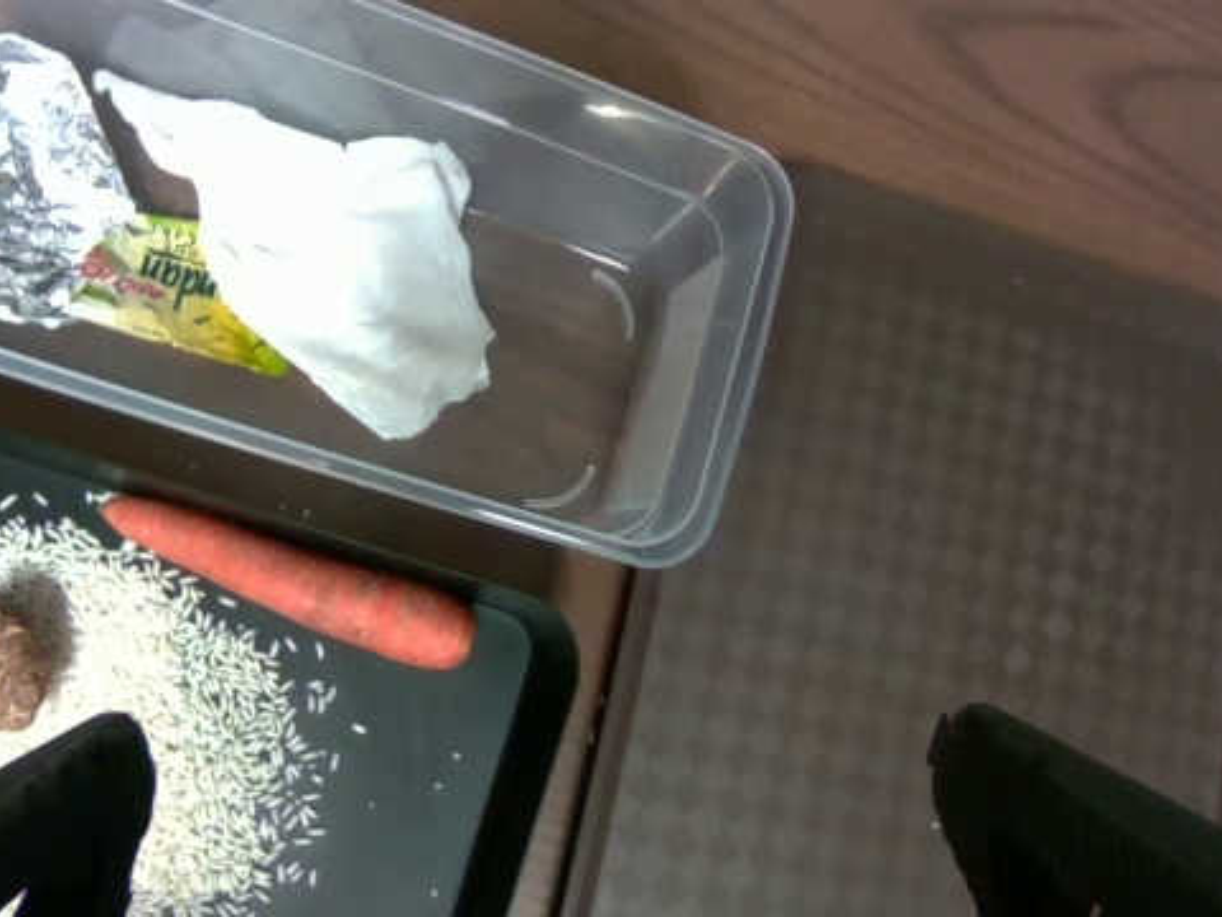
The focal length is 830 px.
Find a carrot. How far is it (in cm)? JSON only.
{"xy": [372, 610], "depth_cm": 28.4}
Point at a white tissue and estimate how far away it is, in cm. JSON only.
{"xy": [339, 263], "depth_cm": 29.1}
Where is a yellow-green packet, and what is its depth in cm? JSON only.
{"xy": [146, 294], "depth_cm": 29.0}
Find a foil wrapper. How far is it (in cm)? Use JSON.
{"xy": [21, 199], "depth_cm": 28.2}
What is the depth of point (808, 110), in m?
0.368
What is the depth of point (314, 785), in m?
0.297
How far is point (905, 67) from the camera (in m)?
0.380
